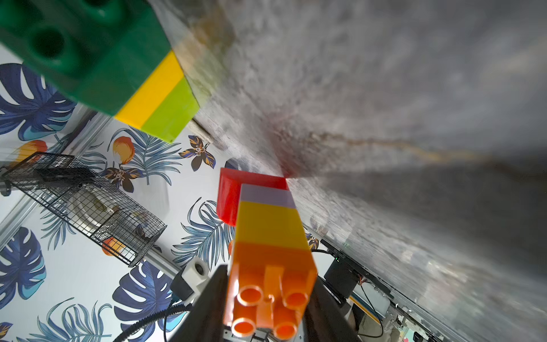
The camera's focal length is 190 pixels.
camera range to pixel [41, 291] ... 64.5 centimeters.
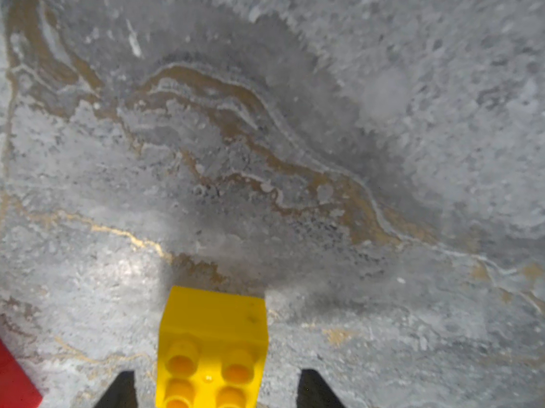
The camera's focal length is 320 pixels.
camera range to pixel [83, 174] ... 9.0 centimeters.
